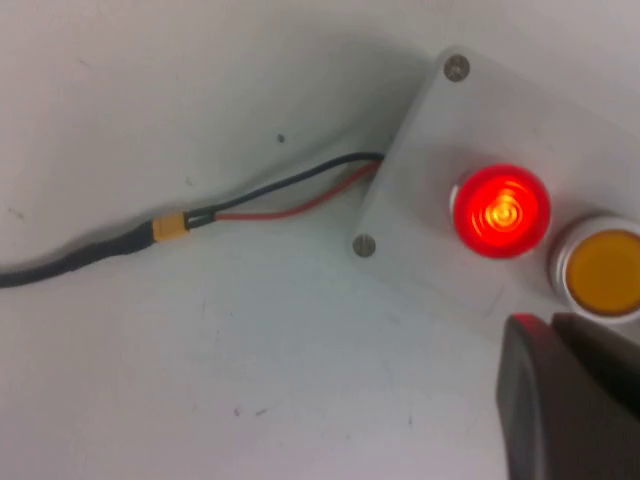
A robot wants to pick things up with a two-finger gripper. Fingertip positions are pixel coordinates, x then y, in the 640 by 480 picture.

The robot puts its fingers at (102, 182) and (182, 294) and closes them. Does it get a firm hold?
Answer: Yes

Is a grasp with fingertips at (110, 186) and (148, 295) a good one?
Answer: Yes

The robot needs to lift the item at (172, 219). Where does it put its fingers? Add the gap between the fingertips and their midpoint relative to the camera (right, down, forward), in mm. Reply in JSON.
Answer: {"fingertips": [[126, 201], [151, 273]], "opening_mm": 34, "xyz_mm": [-78, -4, 273]}

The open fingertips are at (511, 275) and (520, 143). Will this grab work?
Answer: Yes

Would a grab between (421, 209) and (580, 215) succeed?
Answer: Yes

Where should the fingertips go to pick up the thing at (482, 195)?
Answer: [[439, 270], [561, 147]]

